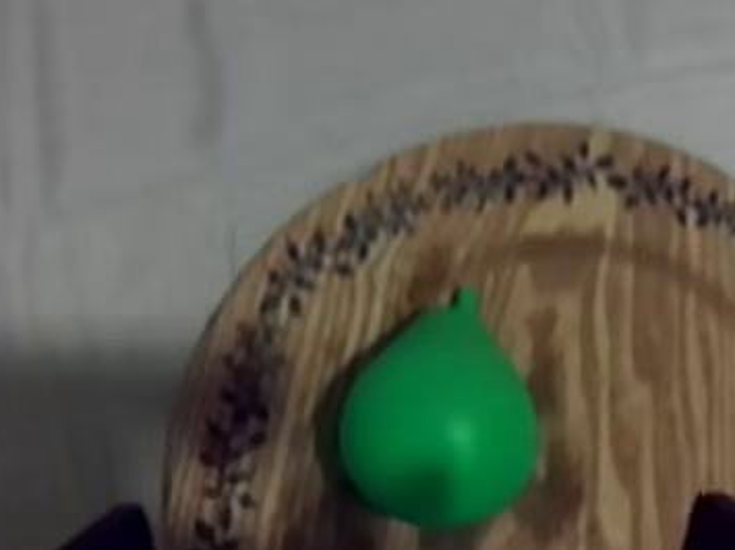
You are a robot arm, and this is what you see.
> Please tell me the depth of the board at column 680, row 331 as seen from the camera.
About 339 millimeters.
> Please tell me the depth of the pear at column 435, row 420 as seen from the camera.
About 287 millimeters.
> Please tell me the depth of pixel column 543, row 222 as seen from the camera.
About 347 millimeters.
> Please tell me the depth of pixel column 282, row 32 as seen from the camera.
About 380 millimeters.
